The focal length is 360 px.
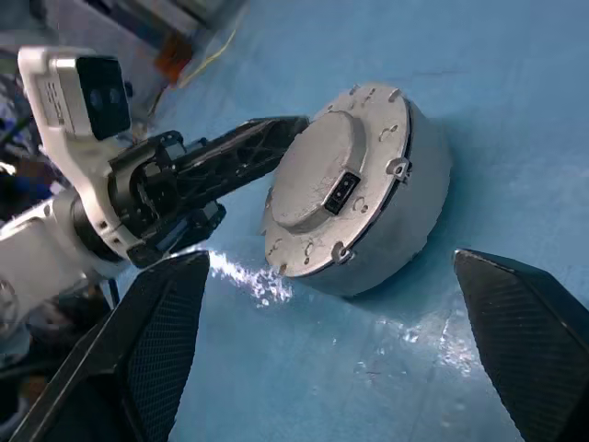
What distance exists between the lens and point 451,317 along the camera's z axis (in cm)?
15.3

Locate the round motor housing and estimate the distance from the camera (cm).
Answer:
(419, 215), 15.4 cm

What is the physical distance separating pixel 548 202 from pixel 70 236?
23.9cm

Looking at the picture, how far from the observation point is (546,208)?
143mm

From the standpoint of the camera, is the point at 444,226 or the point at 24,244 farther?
the point at 24,244

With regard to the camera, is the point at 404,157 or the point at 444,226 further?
the point at 444,226

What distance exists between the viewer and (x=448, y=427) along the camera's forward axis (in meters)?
0.14

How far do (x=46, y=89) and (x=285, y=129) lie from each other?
11.8 cm

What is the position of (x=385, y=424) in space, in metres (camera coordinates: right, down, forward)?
(0.041, 0.089, 0.157)

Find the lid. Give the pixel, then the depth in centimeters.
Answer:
[328, 193], 15.7 centimeters

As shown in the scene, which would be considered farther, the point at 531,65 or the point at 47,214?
the point at 47,214

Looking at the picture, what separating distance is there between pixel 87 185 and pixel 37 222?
0.149 feet

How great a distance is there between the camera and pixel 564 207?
0.14 m

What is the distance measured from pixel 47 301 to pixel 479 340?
23.4cm

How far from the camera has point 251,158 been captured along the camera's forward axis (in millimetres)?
196

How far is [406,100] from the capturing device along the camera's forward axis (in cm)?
15.8

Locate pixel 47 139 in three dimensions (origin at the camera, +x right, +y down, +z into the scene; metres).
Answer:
(-0.122, -0.040, 0.180)

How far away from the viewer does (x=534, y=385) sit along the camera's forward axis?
68 millimetres

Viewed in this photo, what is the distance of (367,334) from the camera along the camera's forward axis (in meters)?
0.18
